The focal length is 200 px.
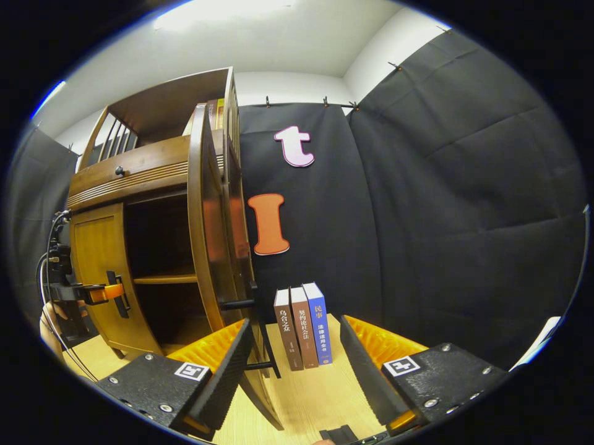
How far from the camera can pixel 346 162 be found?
42.79 inches

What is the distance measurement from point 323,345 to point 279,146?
1.101m

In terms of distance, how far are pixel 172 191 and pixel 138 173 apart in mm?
127

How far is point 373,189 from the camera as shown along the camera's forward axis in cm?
105.2

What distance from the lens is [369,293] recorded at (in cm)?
98.0

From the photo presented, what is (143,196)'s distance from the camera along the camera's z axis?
15.12 inches

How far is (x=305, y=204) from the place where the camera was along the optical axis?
103.4 centimetres

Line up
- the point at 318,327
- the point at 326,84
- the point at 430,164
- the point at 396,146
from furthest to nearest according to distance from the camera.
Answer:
the point at 326,84 > the point at 396,146 > the point at 430,164 > the point at 318,327

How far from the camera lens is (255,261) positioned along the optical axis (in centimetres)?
97.4

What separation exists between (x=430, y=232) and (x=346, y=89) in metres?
2.172

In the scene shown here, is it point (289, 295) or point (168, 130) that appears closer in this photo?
point (289, 295)

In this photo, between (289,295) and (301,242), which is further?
(301,242)

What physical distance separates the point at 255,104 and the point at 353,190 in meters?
0.948

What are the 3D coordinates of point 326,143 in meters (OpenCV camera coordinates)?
(0.181, -0.545, 1.104)

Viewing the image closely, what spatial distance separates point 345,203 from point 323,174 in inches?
8.60

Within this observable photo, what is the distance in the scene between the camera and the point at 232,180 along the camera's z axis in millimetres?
497

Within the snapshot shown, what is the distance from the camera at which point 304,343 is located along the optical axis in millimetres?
458

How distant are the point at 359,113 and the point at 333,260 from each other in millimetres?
1081

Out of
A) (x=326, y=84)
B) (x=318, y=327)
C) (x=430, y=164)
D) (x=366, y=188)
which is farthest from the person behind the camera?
(x=326, y=84)

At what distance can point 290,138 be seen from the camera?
1.080 meters

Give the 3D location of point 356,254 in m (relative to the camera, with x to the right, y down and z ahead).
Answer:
(0.315, 0.194, 1.007)

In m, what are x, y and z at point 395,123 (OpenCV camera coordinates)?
(0.515, -0.579, 0.815)
